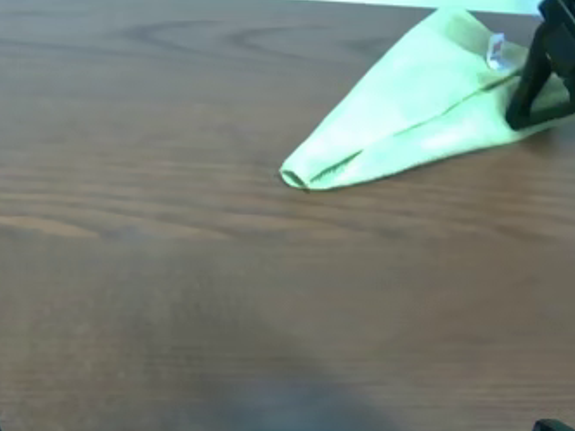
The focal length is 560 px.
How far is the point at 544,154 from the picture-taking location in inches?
17.05

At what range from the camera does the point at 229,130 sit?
404 mm

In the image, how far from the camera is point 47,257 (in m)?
0.29

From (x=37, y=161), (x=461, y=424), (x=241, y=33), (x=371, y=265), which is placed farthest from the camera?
(x=241, y=33)

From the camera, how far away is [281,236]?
12.97 inches

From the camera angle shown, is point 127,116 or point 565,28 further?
point 127,116

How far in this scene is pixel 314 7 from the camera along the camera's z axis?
1.931 ft

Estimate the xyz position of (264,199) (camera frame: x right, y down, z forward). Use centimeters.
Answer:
(-1.5, -0.9, 35.3)

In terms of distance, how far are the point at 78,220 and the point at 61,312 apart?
6.7 cm

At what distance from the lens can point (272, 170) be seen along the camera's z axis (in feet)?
1.23

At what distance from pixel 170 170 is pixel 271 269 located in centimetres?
10.3

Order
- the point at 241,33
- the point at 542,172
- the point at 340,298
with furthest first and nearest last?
the point at 241,33 > the point at 542,172 > the point at 340,298

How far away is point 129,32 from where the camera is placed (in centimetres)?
50.0

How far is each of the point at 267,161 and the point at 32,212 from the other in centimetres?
15.2

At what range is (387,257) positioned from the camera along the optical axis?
32.9 cm

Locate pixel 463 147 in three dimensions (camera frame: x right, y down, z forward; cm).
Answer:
(12.5, -4.8, 41.4)

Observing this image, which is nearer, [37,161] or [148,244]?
[148,244]

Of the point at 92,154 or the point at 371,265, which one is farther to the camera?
the point at 92,154

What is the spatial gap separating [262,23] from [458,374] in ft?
1.28

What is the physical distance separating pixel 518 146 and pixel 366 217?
0.16 metres

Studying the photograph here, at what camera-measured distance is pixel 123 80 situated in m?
0.44

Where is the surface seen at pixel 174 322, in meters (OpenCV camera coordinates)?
(-0.056, 0.053, 0.273)
